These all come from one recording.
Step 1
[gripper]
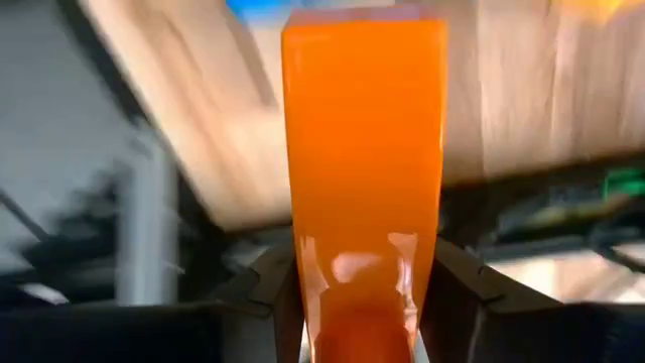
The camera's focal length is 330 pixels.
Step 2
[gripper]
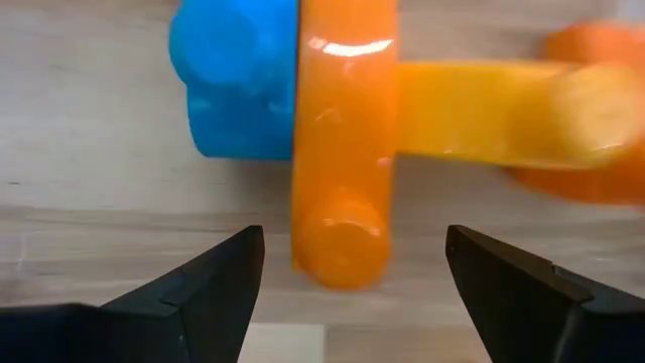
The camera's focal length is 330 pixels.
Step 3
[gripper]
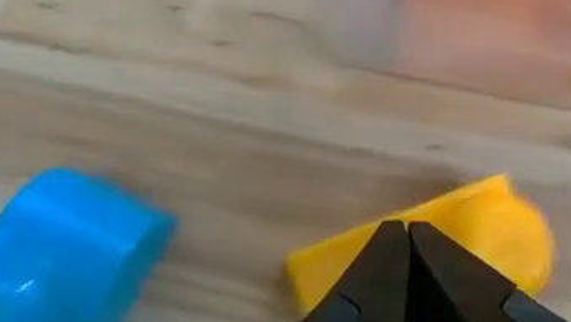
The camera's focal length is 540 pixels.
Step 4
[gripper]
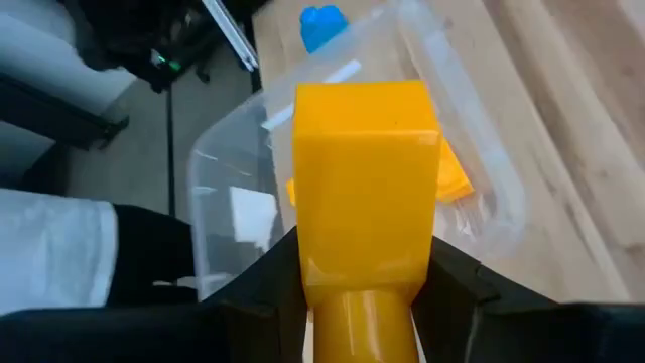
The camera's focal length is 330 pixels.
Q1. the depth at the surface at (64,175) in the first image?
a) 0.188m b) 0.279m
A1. b

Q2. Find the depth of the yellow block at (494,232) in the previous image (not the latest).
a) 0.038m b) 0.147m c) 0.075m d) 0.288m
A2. b

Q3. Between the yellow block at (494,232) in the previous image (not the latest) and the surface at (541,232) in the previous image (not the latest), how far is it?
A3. 0.016m

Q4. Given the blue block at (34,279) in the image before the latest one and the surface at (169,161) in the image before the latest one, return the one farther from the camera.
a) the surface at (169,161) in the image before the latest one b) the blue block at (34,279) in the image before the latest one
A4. a

